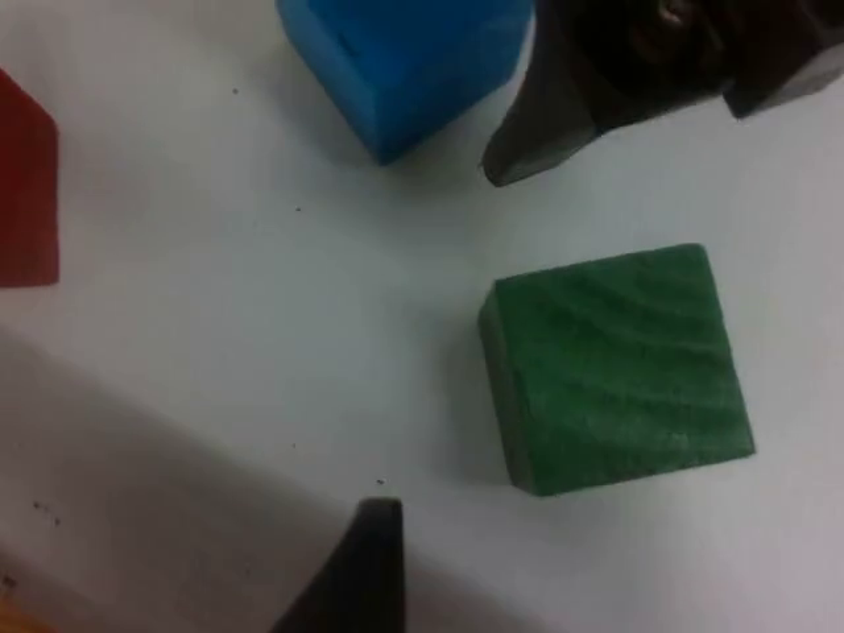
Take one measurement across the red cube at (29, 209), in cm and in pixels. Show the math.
True span ≈ 5.4 cm
Endpoints: (29, 95), (29, 286)
Span in the image = 286 - 95 = 191 px
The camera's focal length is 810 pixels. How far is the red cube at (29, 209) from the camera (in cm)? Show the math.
Distance = focal length × true span / span in the image = 810 × 5.4 / 191 = 22.9 cm
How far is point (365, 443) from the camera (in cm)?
22.1
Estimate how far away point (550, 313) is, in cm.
17.7
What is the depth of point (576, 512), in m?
0.218
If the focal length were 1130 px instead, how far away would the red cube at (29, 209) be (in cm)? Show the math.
Distance = focal length × true span / span in the image = 1130 × 5.4 / 191 = 31.9 cm
